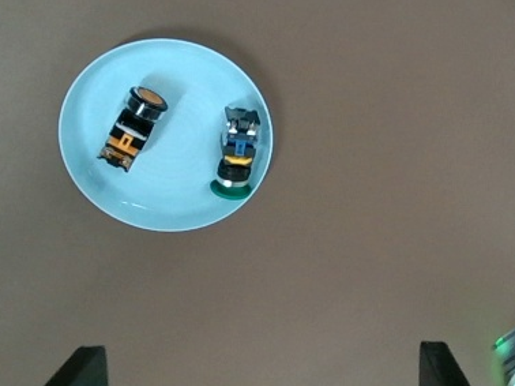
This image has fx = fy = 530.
Input: If the green-capped switch at (239,149) had been mistakenly moved to exactly where the orange switch at (134,124) is, which way would it need to go back in the image, left or right?
Output: right
Input: To slide the green-capped switch at (239,149) toward the orange switch at (134,124), which way do I push it, left or right, from the camera's view?
Output: left
